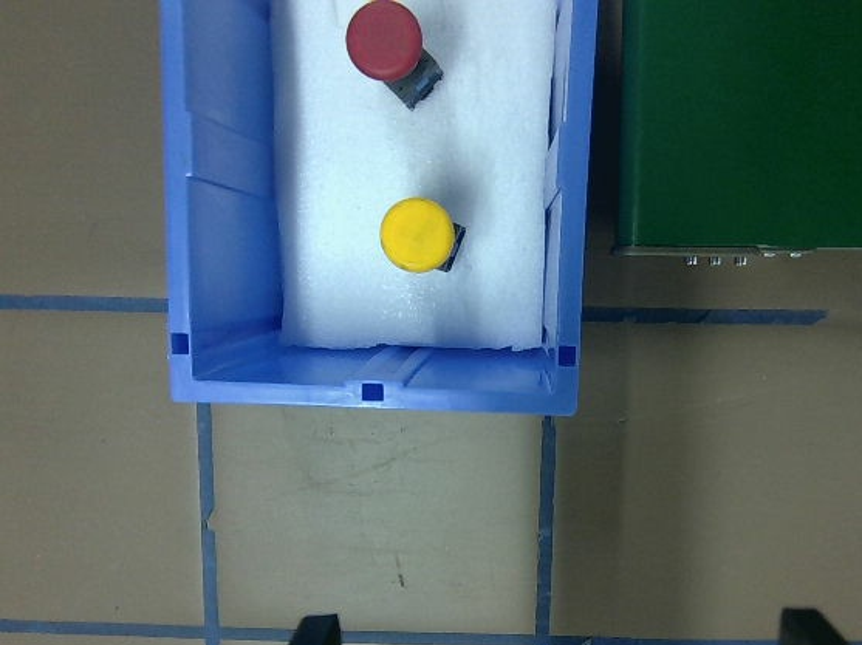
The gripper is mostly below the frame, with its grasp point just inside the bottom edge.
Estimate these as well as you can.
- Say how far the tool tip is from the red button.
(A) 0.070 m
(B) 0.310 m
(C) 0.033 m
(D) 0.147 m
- B
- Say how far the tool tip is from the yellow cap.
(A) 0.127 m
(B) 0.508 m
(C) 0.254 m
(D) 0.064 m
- C
